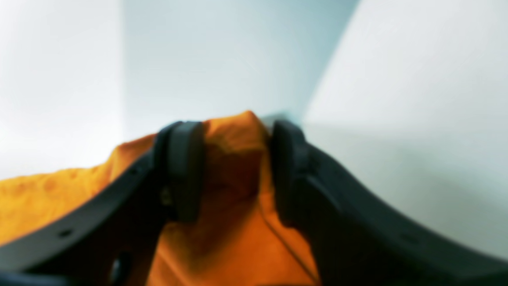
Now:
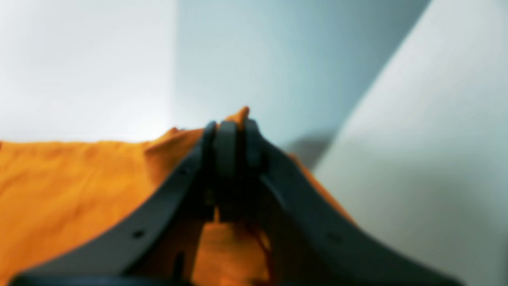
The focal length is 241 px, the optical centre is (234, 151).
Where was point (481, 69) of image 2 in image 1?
[463, 8]
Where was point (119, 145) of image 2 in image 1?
[76, 172]
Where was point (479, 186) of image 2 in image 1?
[489, 156]
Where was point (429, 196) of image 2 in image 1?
[425, 178]
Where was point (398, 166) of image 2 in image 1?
[379, 146]
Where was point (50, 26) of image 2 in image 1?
[12, 58]
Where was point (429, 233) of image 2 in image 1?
[433, 227]
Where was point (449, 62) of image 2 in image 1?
[421, 8]
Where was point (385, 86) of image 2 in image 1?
[348, 52]
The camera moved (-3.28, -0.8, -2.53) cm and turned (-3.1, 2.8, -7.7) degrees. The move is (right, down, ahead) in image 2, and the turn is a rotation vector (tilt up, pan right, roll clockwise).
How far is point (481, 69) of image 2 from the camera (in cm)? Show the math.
In image 1: (463, 8)
Lens distortion: too large to triangulate
Depth by eye ≈ 12.4 cm
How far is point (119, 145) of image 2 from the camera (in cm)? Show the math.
In image 1: (76, 172)
Lens distortion: small
Corrected for the turn = (76, 172) rotated by (3.1, -2.8, 7.7) degrees = (58, 137)
Parallax in x = 58 - 119 = -61 px
Pixels from centre = 58 - 234 = -176 px
Depth = (focal length · move right - pixels from centre · move ahead) / parallax = (241 · (-3.28) - (-176) · (-2.53)) / (-61) = (-790.48 - 445.28) / (-61) = -1235.76 / (-61) = 20.3 cm
